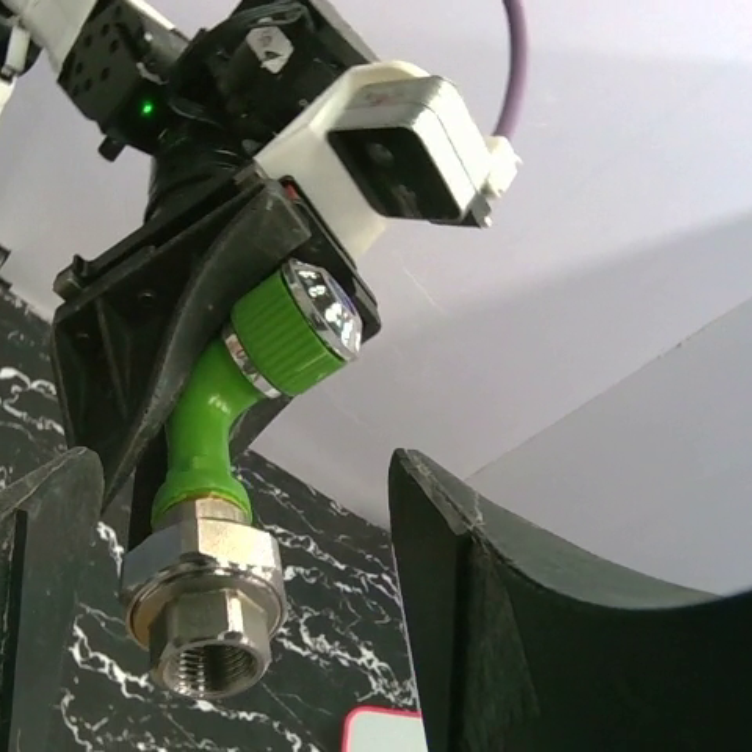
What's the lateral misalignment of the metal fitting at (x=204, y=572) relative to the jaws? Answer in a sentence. The left/right gap between the gripper fingers and the metal fitting at (x=204, y=572) measures 0.9 cm to the left.
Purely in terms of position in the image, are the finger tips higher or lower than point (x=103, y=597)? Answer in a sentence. In the image, the finger tips appear higher than point (x=103, y=597).
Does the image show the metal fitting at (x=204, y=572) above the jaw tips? No.
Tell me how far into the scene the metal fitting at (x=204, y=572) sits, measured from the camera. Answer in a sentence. From where the picture was taken, the metal fitting at (x=204, y=572) is about 15.3 cm away.
